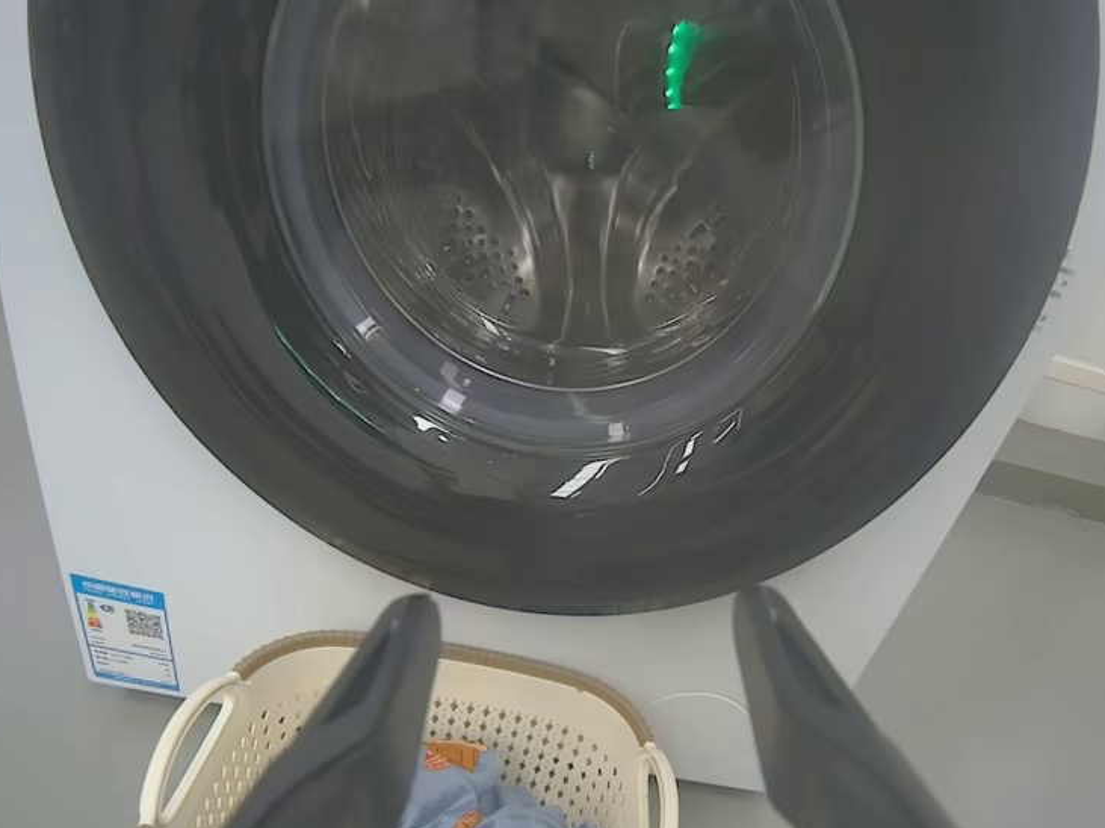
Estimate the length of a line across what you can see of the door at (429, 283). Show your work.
True size ≈ 47.2 cm
Edges: (91, 283), (1052, 283)
Size in the image = 1052 - 91 = 961 px
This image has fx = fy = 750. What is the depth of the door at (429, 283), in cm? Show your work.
Depth = focal length * true size / size in the image = 750 * 47.2 / 961 = 36.8 cm
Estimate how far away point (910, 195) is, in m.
0.354
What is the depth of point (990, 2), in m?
0.301
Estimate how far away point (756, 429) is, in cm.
42.9
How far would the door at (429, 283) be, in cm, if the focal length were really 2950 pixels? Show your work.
Depth = focal length * true size / size in the image = 2950 * 47.2 / 961 = 144.9 cm
